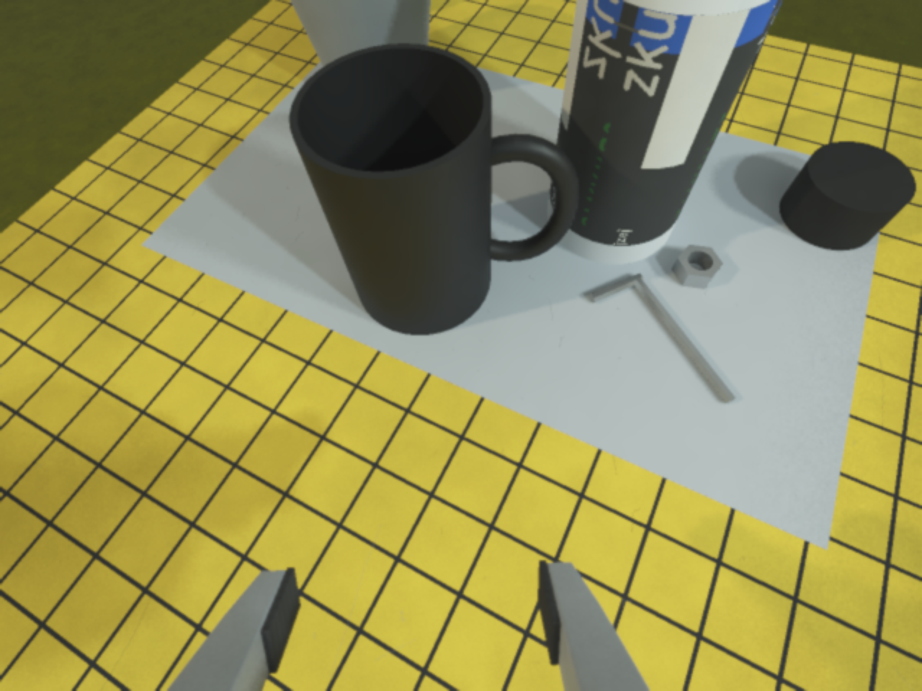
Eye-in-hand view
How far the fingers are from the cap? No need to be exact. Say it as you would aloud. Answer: Two hundred sixty-nine millimetres.
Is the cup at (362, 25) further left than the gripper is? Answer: Yes.
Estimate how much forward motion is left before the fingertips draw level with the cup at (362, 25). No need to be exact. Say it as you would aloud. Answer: Two hundred thirty-three millimetres.
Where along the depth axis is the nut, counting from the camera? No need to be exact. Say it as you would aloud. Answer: Two hundred sixty millimetres.
